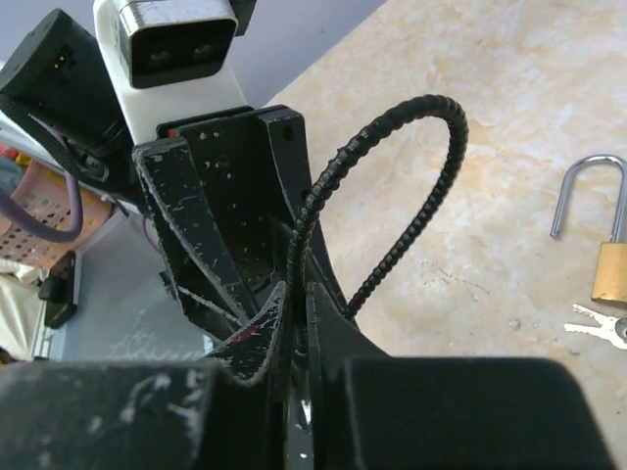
Which lies at the greater depth: the surface at [240, 350] or the surface at [483, 128]?
Answer:
surface at [483, 128]
How far does the camera sit from the surface at [188, 145] (inches)? Round it. Digits only.
Answer:
7
The surface at [472, 202] is how far from the camera (inches)? Round it. Digits only.
Answer:
14
Which is more close to camera, the surface at [116, 297] or the surface at [431, 223]?
Answer:
surface at [431, 223]
For the log: distance between the surface at [116, 297] and the surface at [240, 350] (inches)? Round it. Digits only.
Answer:
26
